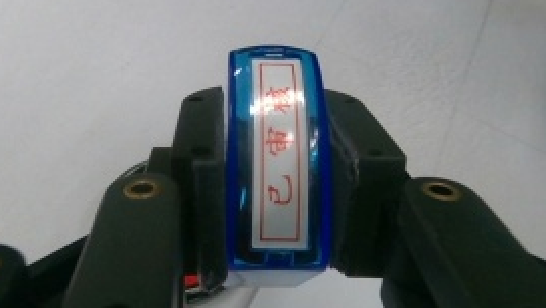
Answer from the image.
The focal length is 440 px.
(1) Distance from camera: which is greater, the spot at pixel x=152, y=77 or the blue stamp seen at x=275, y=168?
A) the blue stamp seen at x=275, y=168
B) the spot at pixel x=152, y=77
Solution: B) the spot at pixel x=152, y=77
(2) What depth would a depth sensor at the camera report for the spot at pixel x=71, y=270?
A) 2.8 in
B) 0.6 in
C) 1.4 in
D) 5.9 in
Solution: A) 2.8 in
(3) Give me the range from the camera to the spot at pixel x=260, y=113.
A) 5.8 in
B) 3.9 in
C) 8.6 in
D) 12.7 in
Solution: B) 3.9 in
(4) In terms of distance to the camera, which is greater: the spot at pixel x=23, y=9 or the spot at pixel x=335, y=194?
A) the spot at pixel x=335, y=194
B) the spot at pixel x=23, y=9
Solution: B) the spot at pixel x=23, y=9
